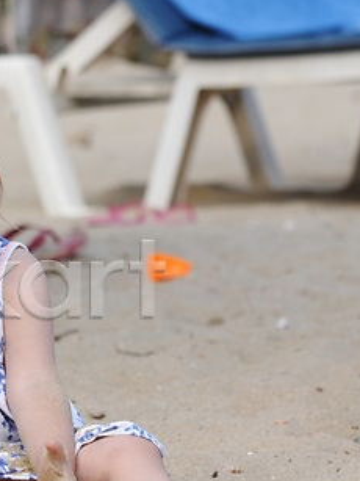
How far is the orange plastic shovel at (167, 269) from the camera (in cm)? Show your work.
Endpoints: (146, 266), (192, 266)
Physical span ~ 15.3 cm
Apparent span = 192 - 146 = 46 px
Focal length ~ 2300 px
Depth = focal length * physical span / apparent span = 2300 * 15.3 / 46 = 765.0 cm
